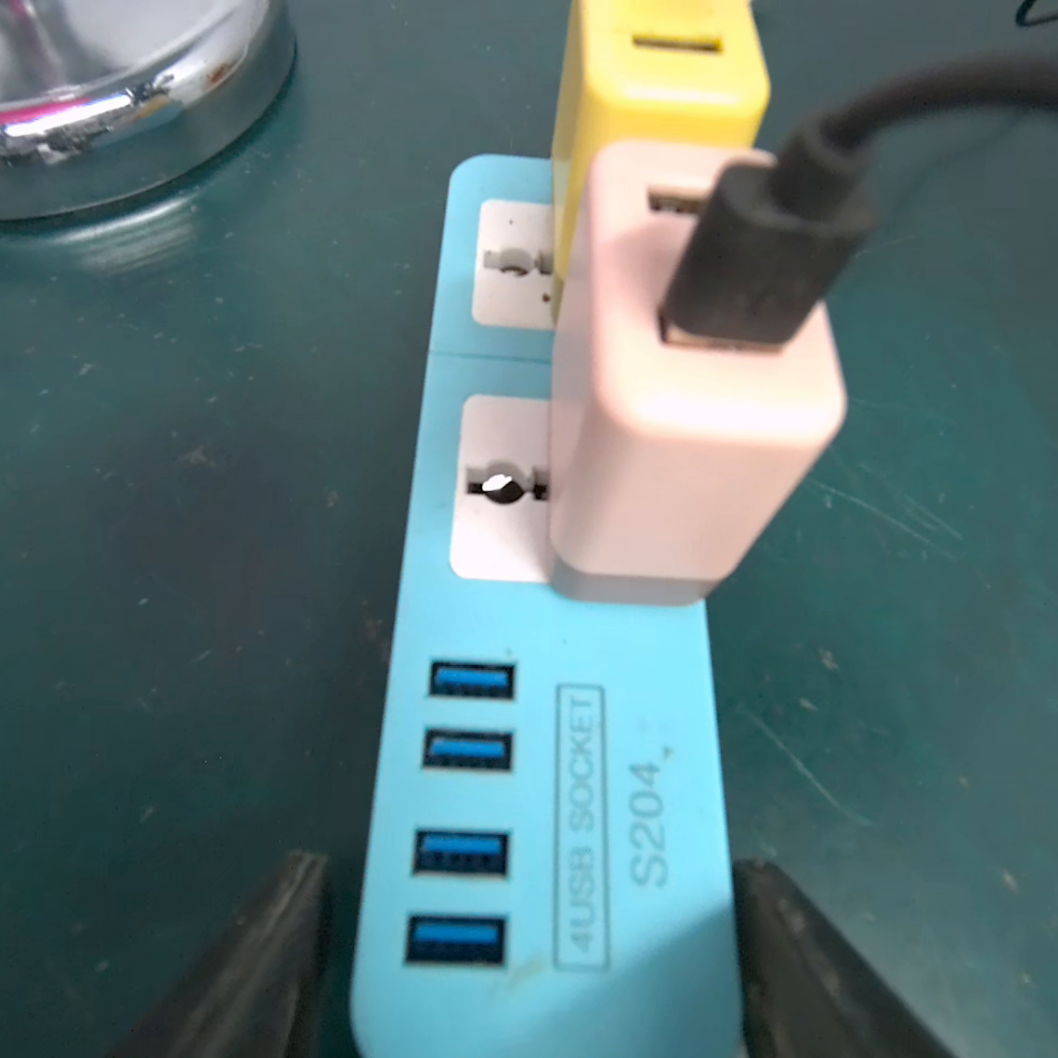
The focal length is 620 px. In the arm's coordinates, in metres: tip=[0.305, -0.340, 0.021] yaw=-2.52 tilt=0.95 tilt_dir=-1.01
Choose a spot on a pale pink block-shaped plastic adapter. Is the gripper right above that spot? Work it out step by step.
Pale pink block-shaped plastic adapter: at (691, 435)
Spot straight below the gripper: (532, 899)
Error right in the image ≈ 0.011 m
Error up in the image ≈ 0.040 m
Image right, in the arm's axes = (cos(yaw), sin(yaw)) = (cos(-2.52), sin(-2.52)) = (-0.813, -0.582)
Image up, in the arm's axes = (-sin(yaw), cos(yaw)) = (0.582, -0.813)
Move = error right * image right + error up * image up = 0.011 * (-0.813, -0.582) + 0.040 * (0.582, -0.813) = (0.014, -0.039) m
New position = tip + move = (0.305, -0.340) + (0.014, -0.039) = (0.319, -0.379) m
Length of the move = sqrt(0.014^2 + (-0.039)^2) = 0.041 m
Lined up (within 0.02 m)? 0.041 >= 0.02, so no
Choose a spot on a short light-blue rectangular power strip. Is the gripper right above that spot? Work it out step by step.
Short light-blue rectangular power strip: at (549, 942)
Spot straight below the gripper: (532, 899)
Error right in the image ≈ 0.001 m
Error up in the image ≈ -0.004 m
Image right, in the arm's axes = (cos(yaw), sin(yaw)) = (cos(-2.52), sin(-2.52)) = (-0.813, -0.582)
Image up, in the arm's axes = (-sin(yaw), cos(yaw)) = (0.582, -0.813)
Move = error right * image right + error up * image up = 0.001 * (-0.813, -0.582) + (-0.004) * (0.582, -0.813) = (-0.003, 0.003) m
New position = tip + move = (0.305, -0.340) + (-0.003, 0.003) = (0.302, -0.337) m
Length of the move = sqrt((-0.003)^2 + 0.003^2) = 0.004 m
Lined up (within 0.02 m)? 0.004 < 0.02, so yes
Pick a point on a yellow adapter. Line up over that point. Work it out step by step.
Yellow adapter: at (666, 75)
Spot straight below the gripper: (532, 899)
Error right in the image ≈ 0.013 m
Error up in the image ≈ 0.093 m
Image right, in the arm's axes = (cos(yaw), sin(yaw)) = (cos(-2.52), sin(-2.52)) = (-0.813, -0.582)
Image up, in the arm's axes = (-sin(yaw), cos(yaw)) = (0.582, -0.813)
Move = error right * image right + error up * image up = 0.013 * (-0.813, -0.582) + 0.093 * (0.582, -0.813) = (0.044, -0.083) m
New position = tip + move = (0.305, -0.340) + (0.044, -0.083) = (0.349, -0.423) m
Length of the move = sqrt(0.044^2 + (-0.083)^2) = 0.094 m
Lined up already (within 0.02 m)? 0.094 >= 0.02, so no
